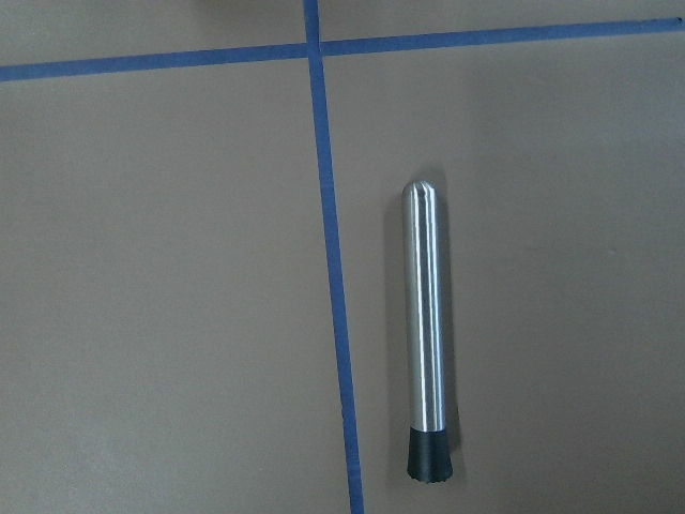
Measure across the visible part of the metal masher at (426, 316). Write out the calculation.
True size ≈ 21.4 cm
Edges: (424, 181), (430, 482)
Size in pixels = sqrt((430 - 424)^2 + (482 - 181)^2) = 301 px
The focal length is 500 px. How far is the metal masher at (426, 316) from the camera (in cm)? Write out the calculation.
Depth = focal length * true size / size in pixels = 500 * 21.4 / 301 = 35.5 cm
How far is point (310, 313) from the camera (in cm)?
35.7
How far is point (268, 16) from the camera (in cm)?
33.9
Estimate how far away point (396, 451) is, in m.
0.37
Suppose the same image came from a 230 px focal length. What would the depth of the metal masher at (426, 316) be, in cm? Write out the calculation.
Depth = focal length * true size / size in pixels = 230 * 21.4 / 301 = 16.4 cm
